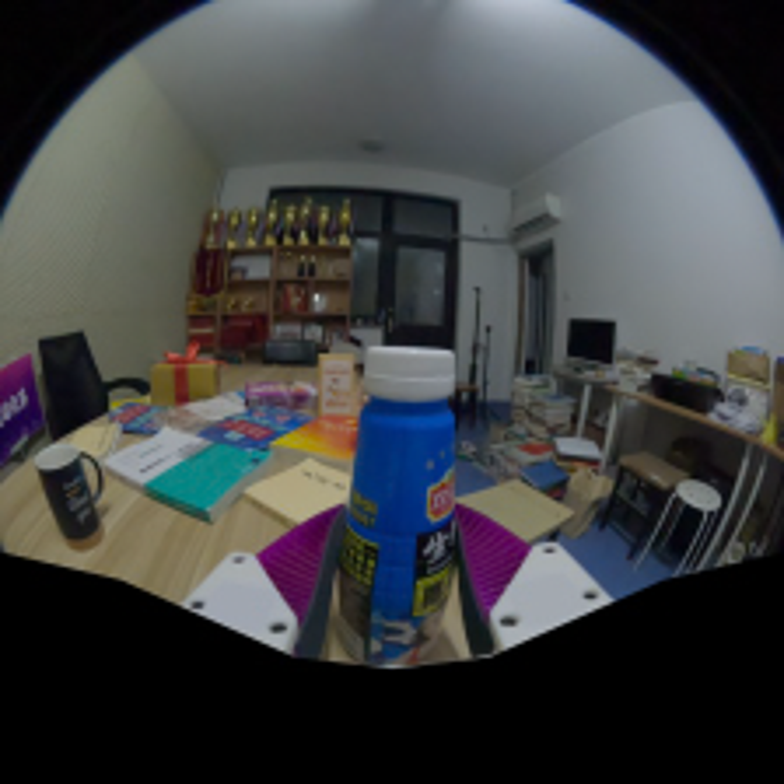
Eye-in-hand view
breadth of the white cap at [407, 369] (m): 0.019
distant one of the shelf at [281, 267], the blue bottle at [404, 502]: shelf
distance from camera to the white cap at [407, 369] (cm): 11.0
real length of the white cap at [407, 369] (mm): 33
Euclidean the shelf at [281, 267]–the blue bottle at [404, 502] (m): 3.367
